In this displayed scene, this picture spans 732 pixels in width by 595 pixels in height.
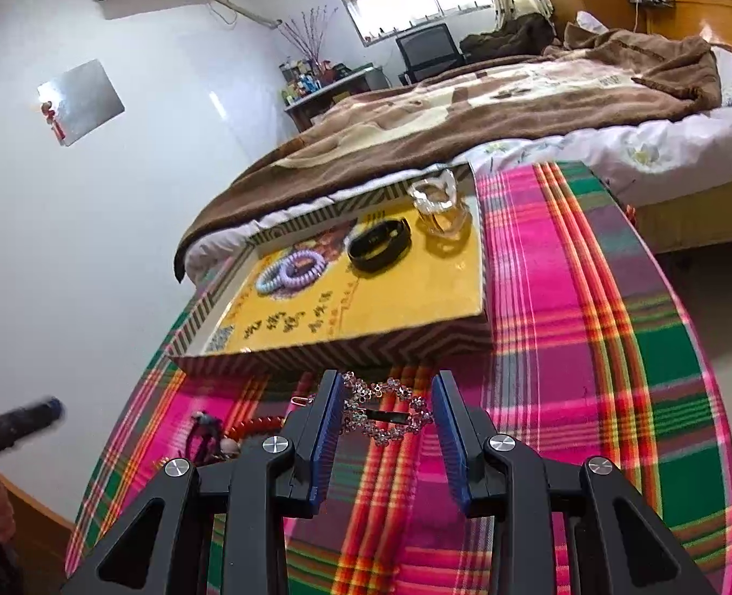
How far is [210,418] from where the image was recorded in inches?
9.86

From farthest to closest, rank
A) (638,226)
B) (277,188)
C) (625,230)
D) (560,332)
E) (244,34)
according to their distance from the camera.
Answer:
1. (244,34)
2. (277,188)
3. (638,226)
4. (625,230)
5. (560,332)

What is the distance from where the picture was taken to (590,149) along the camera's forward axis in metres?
0.41

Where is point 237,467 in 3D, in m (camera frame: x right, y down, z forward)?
(-0.031, 0.040, 0.067)

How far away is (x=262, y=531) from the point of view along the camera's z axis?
0.05 metres

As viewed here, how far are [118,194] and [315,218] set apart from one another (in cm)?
134.3

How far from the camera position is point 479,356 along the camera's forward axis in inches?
7.63

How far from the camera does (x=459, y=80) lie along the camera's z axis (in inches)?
51.15

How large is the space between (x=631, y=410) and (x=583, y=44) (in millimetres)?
1870

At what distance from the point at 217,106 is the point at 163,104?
420 mm

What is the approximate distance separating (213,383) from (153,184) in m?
1.51

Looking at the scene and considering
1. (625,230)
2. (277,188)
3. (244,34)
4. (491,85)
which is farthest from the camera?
(244,34)

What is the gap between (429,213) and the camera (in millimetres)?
276

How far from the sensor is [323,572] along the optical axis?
13.1cm

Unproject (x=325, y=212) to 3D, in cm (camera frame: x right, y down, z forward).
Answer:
(-5.3, -10.9, 41.8)

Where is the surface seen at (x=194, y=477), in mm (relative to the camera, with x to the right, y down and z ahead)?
(-43, 44, 65)

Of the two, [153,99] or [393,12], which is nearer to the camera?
[153,99]

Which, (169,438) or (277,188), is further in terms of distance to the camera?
(277,188)

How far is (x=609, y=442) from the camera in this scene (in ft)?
0.38

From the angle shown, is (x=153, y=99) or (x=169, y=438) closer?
(x=169, y=438)

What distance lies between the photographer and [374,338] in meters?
0.20

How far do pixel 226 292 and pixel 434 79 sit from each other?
5.464ft

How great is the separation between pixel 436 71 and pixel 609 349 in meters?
2.62
